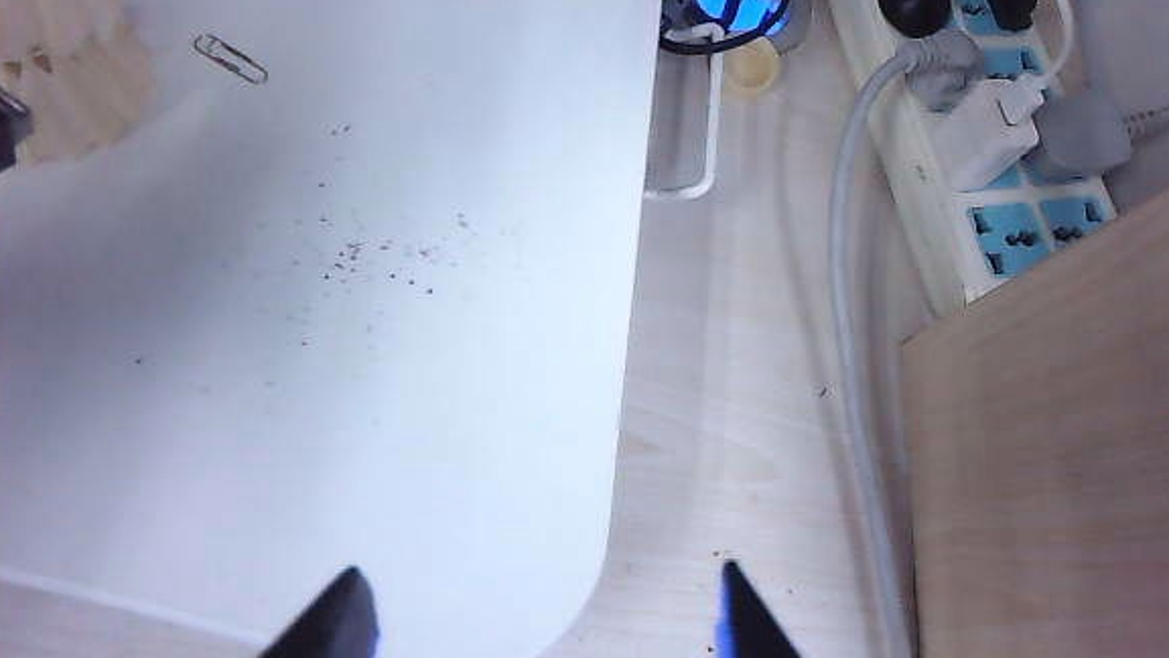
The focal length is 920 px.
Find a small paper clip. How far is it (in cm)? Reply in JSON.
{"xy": [214, 47], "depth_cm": 32.7}
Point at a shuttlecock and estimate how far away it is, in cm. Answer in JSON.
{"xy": [61, 47], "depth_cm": 27.2}
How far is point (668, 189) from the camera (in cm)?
39.0
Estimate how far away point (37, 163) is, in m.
0.293
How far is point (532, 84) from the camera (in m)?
0.355
